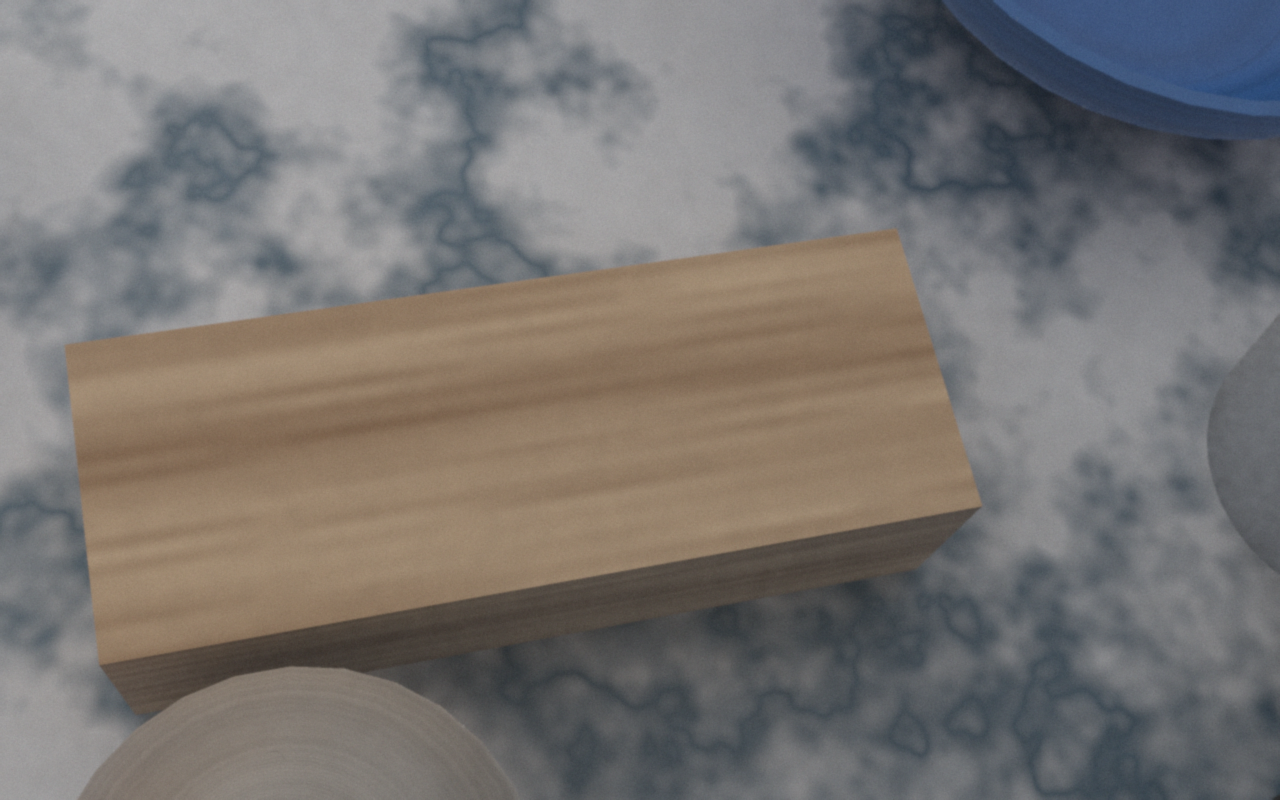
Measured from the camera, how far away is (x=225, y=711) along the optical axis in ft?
0.680

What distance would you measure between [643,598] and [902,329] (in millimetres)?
60

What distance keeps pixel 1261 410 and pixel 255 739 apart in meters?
0.177

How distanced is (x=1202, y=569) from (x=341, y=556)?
156 millimetres

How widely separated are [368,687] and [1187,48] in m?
0.218

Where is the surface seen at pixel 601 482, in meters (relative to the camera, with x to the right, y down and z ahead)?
(-0.006, 0.012, 0.247)

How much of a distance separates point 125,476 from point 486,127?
105 mm

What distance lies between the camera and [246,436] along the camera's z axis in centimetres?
24.2

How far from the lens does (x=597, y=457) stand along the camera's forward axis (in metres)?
0.249

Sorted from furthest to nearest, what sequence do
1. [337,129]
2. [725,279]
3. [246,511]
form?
[337,129]
[725,279]
[246,511]

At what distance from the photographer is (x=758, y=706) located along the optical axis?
0.274 meters

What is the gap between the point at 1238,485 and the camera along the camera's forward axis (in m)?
0.292

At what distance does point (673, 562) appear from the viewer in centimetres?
24.4

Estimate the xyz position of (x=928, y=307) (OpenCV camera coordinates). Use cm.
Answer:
(5.4, -1.7, 30.7)

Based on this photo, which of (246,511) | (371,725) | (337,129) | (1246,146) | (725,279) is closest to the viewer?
(371,725)

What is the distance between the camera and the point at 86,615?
0.264 meters

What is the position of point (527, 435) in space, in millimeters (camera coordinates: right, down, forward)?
(-17, 5, 248)

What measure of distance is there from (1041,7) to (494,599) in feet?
0.575

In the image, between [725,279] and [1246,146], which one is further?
[1246,146]

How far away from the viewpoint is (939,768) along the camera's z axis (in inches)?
10.78

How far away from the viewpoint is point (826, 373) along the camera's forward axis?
259mm

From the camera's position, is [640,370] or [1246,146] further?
[1246,146]
